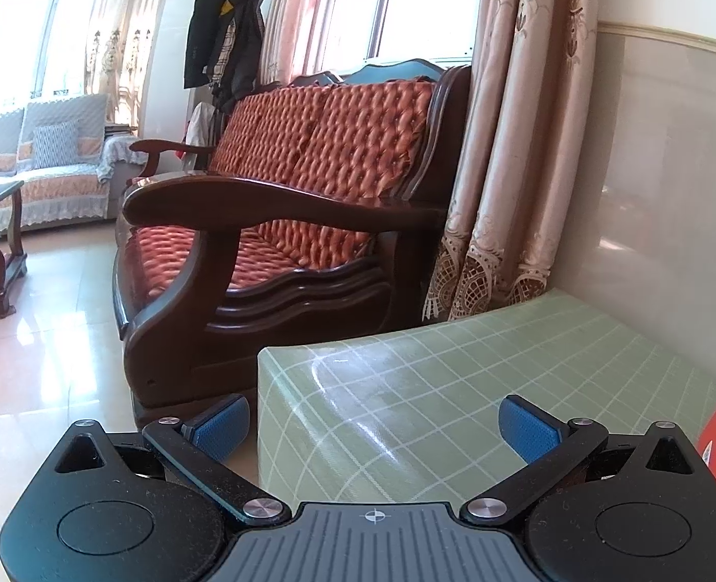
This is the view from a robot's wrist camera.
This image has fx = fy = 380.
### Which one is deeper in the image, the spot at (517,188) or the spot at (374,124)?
spot at (374,124)

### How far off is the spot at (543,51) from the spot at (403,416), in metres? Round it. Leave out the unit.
0.62

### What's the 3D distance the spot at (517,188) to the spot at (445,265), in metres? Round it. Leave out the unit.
0.19

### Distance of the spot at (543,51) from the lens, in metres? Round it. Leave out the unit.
0.50

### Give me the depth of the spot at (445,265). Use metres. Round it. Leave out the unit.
0.67

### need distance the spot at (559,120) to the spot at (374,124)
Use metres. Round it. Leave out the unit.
0.44

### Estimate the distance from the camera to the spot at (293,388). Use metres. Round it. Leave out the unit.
0.27

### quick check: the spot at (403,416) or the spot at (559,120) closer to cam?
spot at (403,416)

